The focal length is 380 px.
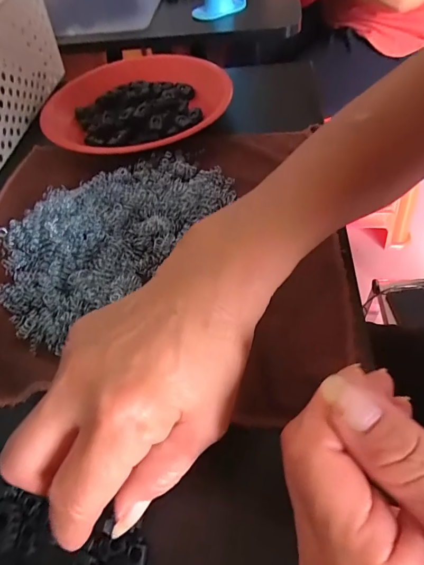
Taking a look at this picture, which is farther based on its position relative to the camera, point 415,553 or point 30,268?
point 30,268

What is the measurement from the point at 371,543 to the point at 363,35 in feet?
3.099

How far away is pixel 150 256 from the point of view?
288 millimetres

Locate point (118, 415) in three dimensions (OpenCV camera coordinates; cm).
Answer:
(-3.3, 4.7, 13.4)

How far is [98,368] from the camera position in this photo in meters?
0.147

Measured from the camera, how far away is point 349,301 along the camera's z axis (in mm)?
255

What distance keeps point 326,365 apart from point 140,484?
0.127 metres

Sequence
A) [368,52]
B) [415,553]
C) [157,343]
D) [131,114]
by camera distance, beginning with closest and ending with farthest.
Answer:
[415,553]
[157,343]
[131,114]
[368,52]

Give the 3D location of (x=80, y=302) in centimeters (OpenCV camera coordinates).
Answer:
(-8.8, 1.3, 25.6)

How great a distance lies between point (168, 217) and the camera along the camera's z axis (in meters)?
0.301

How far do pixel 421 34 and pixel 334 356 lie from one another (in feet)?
2.628

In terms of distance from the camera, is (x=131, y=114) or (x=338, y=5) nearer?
(x=131, y=114)

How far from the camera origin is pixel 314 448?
129mm

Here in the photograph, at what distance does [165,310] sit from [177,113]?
29.1 centimetres

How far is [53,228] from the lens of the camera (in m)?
0.291

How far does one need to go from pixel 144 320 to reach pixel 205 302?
0.089 feet

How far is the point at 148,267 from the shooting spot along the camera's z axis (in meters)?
0.284

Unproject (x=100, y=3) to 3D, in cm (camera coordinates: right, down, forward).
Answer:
(-15.9, -39.8, 54.8)

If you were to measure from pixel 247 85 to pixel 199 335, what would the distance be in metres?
0.434

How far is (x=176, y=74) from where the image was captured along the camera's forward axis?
0.445 m

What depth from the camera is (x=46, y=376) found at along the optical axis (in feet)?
0.761

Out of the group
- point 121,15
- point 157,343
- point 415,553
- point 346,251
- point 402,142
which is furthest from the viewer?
point 121,15

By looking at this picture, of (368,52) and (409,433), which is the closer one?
(409,433)
